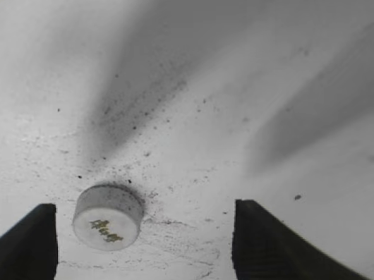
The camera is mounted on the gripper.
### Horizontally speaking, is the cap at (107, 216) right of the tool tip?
No.

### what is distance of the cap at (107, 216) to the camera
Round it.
The distance between the lens and the cap at (107, 216) is 0.14 m.

